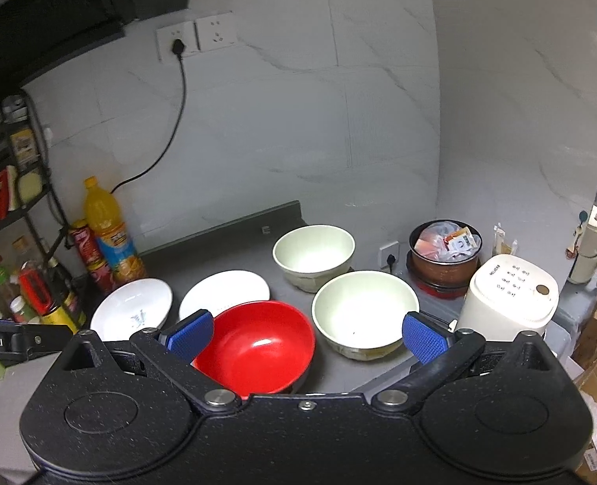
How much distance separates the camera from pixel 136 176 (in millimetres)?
552

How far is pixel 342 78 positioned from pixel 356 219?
414 millimetres

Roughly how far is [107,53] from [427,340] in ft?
2.30

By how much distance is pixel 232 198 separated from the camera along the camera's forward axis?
0.69 meters

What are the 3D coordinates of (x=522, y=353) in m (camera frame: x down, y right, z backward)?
(0.036, 0.071, -0.067)

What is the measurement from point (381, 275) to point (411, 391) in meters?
0.39

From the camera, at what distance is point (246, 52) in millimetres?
537

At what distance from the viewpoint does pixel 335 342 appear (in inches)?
13.48

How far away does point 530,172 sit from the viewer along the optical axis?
0.58 m

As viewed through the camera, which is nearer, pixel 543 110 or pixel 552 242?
pixel 543 110

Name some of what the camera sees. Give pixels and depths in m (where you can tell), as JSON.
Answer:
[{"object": "red bowl", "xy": [259, 345], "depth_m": 0.411}, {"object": "black cable", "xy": [177, 47]}, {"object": "plates", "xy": [131, 310], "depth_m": 0.535}]

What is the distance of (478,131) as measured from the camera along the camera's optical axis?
2.296ft

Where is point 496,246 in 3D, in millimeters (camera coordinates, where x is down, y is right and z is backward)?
(11, 517, -635)

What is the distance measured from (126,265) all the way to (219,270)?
8.44 inches

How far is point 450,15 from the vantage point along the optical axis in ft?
1.90

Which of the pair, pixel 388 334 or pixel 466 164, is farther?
pixel 466 164

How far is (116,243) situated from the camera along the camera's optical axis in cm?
53.4

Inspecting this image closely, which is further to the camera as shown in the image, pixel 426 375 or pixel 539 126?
pixel 539 126
